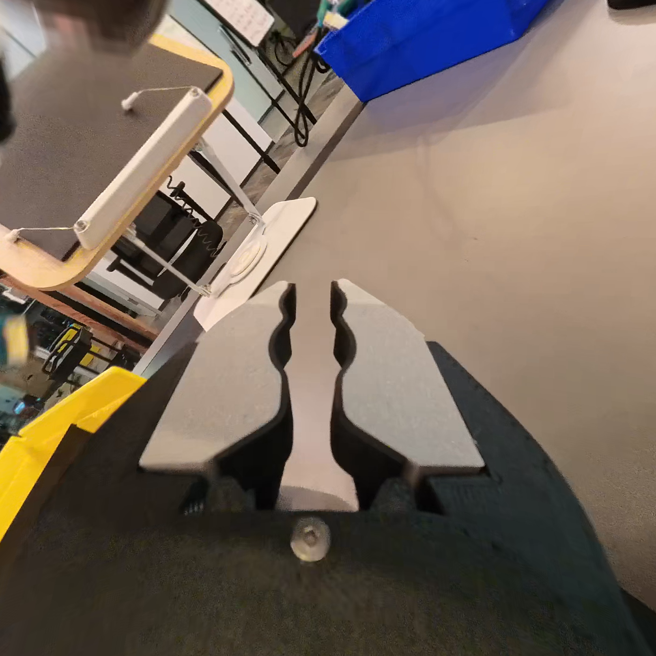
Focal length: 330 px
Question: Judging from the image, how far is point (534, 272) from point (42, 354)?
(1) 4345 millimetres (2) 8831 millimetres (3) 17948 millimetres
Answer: (1) 4345 millimetres

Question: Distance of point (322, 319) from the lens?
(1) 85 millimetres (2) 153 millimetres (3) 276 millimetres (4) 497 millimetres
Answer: (3) 276 millimetres

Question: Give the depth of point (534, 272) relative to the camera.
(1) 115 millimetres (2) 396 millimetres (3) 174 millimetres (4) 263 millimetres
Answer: (3) 174 millimetres

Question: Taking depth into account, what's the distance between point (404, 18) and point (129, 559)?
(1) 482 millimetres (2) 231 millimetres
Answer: (1) 482 millimetres

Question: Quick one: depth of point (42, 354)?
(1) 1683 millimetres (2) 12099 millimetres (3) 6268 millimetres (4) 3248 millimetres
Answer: (4) 3248 millimetres

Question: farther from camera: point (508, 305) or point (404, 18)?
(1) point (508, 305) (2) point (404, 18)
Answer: (2) point (404, 18)

